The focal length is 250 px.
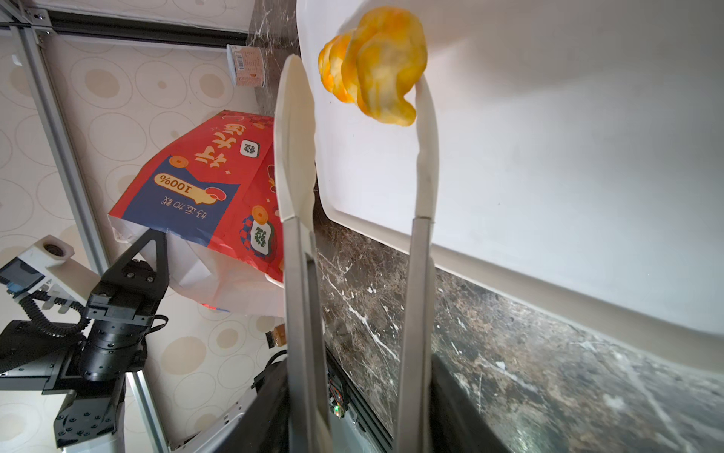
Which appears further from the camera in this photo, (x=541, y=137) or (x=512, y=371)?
(x=512, y=371)

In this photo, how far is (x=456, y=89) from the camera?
0.16 metres

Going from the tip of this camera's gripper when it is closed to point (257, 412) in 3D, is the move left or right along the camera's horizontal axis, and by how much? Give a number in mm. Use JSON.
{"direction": "left", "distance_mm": 26}

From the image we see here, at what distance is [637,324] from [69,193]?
34.82 inches

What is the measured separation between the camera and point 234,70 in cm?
53.1

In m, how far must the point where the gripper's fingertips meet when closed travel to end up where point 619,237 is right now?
0.12

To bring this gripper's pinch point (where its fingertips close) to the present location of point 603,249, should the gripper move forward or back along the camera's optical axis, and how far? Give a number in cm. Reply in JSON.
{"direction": "forward", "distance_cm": 2.2}

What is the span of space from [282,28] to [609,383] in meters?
0.53

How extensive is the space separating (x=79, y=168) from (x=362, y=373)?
74.9 cm

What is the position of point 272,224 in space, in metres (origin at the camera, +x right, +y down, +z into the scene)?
(-0.125, 0.000, 0.354)

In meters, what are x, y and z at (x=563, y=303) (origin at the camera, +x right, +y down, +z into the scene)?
(0.103, 0.038, 0.129)

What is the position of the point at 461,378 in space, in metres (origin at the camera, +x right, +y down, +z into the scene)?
(0.086, 0.125, 0.219)

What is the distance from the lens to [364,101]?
12.8cm

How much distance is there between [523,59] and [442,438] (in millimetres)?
157

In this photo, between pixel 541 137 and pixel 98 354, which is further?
pixel 98 354

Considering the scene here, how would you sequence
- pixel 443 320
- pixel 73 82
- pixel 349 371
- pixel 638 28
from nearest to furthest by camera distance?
pixel 638 28 < pixel 443 320 < pixel 349 371 < pixel 73 82

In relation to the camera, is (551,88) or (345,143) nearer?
(551,88)

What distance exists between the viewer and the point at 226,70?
703 mm

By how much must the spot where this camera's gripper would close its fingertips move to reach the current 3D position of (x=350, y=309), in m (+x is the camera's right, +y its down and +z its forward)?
(-0.018, 0.079, 0.318)

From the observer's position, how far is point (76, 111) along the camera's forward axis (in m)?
0.56

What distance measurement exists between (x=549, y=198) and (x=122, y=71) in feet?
2.87

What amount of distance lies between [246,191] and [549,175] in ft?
1.08

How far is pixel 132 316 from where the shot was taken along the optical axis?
0.31 m

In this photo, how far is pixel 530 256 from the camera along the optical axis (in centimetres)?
14.5

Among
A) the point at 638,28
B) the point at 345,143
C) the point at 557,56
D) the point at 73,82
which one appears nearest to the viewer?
the point at 638,28

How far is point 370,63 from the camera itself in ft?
0.39

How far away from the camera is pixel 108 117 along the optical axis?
593 mm
